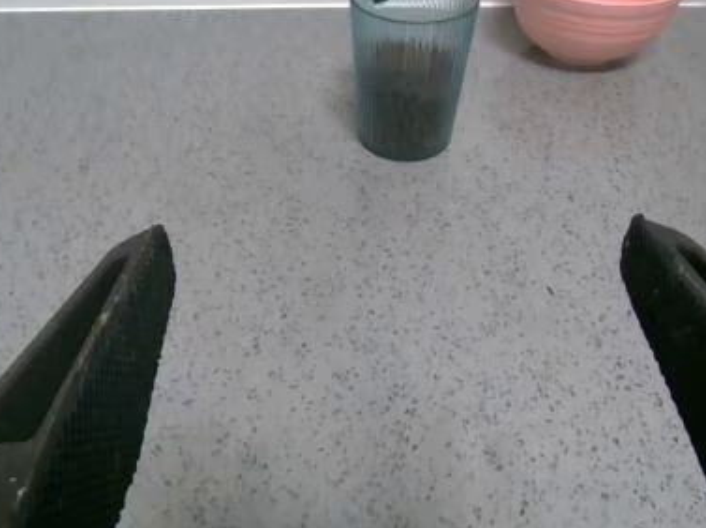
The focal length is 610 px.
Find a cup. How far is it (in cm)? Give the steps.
Position in the image: (412, 6)
Endpoints: (354, 65), (465, 65)
Span in the image = 465 - 354 = 111 px
Physical span ~ 7.3 cm
Depth = focal length * physical span / span in the image = 610 * 7.3 / 111 = 40.1 cm
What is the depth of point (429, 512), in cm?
26.5
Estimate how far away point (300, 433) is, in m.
0.291
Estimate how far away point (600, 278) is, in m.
0.363
